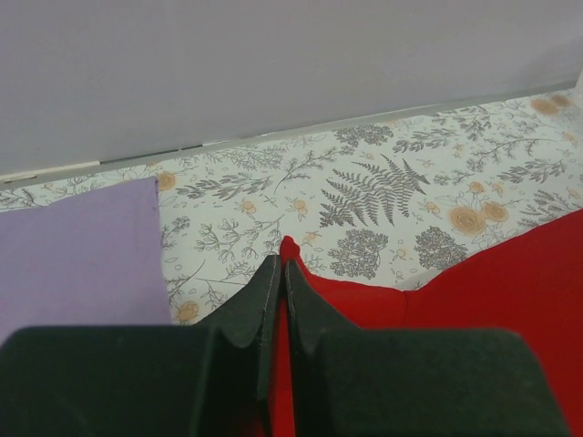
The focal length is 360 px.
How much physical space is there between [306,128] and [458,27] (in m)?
0.231

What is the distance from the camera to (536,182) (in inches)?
17.70

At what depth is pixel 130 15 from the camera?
0.327m

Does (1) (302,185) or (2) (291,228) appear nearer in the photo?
(2) (291,228)

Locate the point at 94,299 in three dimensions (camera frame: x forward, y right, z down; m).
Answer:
(0.302, -0.162, 0.067)

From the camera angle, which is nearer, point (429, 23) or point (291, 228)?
point (291, 228)

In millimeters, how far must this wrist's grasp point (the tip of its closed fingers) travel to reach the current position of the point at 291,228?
237

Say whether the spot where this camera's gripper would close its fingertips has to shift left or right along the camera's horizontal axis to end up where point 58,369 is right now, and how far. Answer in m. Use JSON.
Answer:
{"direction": "left", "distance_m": 0.018}

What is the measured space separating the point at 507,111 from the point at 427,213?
10.36 inches

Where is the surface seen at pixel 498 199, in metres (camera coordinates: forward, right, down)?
(0.429, 0.260, -0.027)

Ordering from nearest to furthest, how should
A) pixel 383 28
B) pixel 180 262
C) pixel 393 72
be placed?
pixel 180 262
pixel 383 28
pixel 393 72

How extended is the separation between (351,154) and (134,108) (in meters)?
0.266

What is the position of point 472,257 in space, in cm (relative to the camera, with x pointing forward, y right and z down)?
(37.1, 19.7, 3.7)

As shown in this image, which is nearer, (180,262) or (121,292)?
(121,292)

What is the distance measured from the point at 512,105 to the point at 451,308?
0.387m

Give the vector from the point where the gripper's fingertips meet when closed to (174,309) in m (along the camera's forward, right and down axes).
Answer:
(0.178, -0.100, 0.062)

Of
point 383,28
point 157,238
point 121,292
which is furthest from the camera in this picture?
point 383,28

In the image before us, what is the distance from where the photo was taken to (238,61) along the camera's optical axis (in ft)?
1.307

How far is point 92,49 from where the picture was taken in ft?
1.118

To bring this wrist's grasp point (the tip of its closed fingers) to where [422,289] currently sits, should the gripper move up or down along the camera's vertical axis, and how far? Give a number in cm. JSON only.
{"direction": "down", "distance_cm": 4.8}

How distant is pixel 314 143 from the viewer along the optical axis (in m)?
0.465

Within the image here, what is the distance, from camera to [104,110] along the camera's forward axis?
0.396 m

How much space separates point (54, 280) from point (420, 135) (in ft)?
1.508

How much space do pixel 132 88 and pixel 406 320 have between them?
1.205 feet

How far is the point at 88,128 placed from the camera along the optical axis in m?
0.408

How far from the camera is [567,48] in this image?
1.797 feet

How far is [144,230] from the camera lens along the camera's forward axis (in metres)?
0.338
